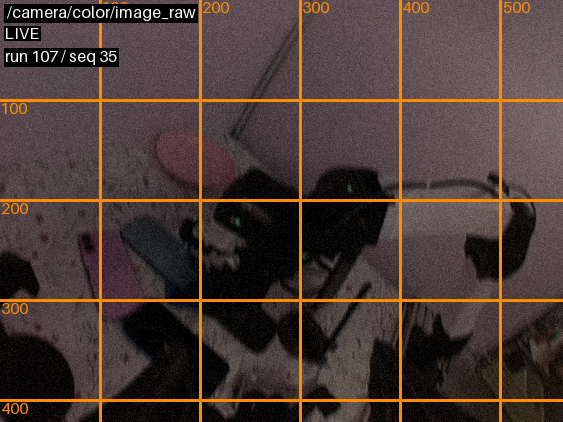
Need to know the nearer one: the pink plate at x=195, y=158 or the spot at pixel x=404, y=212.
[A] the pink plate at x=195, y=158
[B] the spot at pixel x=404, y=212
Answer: B
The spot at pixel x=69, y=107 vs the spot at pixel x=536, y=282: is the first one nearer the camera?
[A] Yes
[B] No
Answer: A
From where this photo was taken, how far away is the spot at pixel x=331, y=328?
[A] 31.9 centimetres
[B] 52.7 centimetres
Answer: B
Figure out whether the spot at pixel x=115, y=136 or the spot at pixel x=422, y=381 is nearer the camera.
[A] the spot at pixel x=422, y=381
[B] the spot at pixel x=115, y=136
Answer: A
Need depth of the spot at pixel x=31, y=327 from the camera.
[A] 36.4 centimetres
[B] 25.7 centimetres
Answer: B
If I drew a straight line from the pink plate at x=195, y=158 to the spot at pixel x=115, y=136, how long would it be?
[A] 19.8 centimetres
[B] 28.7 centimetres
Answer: A
